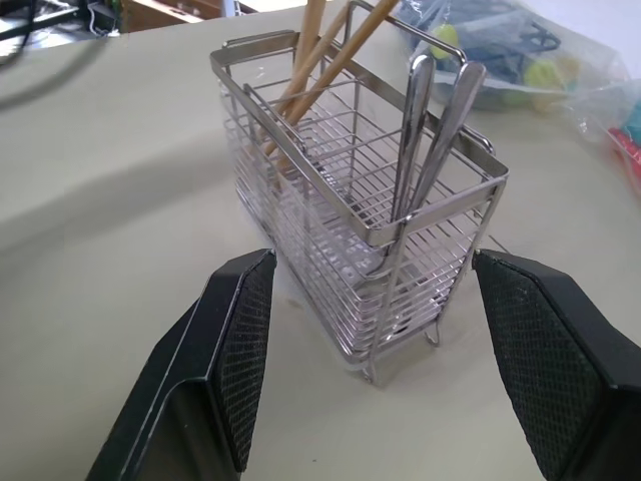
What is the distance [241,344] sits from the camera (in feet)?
0.232

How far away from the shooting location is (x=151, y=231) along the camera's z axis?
354mm

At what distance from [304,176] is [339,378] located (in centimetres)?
14.4

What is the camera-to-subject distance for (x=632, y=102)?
0.444 m

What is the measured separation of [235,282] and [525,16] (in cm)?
59.4

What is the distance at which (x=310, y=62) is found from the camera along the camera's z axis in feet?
0.973

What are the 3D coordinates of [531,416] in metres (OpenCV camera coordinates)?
(0.041, 0.033, 0.073)

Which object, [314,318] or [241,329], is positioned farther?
[314,318]

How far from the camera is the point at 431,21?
0.510 m

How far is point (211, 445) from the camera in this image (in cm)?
6.4

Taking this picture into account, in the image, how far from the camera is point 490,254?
0.096 metres

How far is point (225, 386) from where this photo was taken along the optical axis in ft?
0.204

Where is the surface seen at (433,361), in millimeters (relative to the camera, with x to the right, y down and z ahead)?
(81, 83, 270)

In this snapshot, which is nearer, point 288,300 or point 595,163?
point 288,300

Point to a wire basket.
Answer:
(350, 251)

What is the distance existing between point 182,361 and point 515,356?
64 mm

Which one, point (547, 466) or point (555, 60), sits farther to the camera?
point (555, 60)
